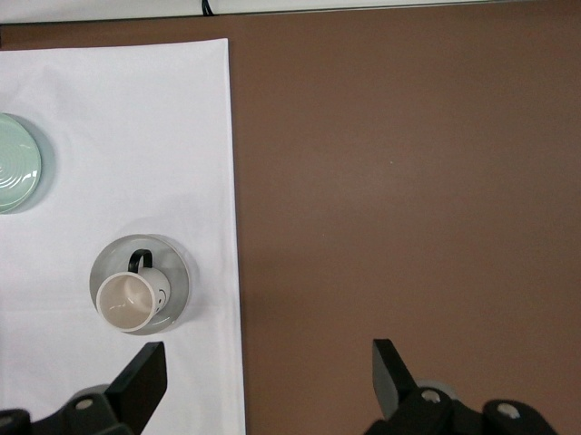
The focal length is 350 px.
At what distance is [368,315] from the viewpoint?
62.5cm

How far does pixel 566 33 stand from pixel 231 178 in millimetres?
639

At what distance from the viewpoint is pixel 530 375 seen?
2.012 ft

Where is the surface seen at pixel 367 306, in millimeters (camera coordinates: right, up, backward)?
(132, -157, -625)

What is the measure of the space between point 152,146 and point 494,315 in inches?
26.92

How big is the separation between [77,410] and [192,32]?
0.673m

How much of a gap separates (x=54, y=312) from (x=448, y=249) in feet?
2.385

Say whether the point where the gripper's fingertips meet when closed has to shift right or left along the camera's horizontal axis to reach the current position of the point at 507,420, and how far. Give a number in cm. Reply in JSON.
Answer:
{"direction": "right", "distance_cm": 6.7}

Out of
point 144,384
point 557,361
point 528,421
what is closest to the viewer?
point 528,421

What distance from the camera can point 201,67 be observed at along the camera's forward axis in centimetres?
63.2

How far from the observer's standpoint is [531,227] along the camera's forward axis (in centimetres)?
61.3

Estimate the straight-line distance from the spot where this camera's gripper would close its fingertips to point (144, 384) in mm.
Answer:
57

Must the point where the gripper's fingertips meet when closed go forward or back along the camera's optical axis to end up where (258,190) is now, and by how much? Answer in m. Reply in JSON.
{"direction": "forward", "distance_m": 0.467}

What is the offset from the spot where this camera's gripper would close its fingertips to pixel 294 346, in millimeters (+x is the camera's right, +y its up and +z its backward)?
(14, -170, -467)

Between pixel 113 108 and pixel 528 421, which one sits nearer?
pixel 528 421

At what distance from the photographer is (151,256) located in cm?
62.8

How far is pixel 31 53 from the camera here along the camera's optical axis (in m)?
0.642

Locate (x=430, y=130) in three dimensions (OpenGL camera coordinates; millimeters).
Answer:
(244, 158, -619)

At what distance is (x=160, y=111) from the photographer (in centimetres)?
63.5

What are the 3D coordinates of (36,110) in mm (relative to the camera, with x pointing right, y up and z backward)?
(-473, 202, -643)

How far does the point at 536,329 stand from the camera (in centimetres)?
61.3

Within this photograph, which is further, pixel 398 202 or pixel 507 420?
pixel 398 202

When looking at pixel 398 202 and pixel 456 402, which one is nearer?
pixel 456 402

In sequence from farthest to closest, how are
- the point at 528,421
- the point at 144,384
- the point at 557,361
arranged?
the point at 557,361 > the point at 144,384 > the point at 528,421

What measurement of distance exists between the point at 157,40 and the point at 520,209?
2.357ft

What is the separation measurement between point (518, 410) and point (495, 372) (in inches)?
25.23

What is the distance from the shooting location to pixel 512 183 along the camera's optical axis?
0.615m
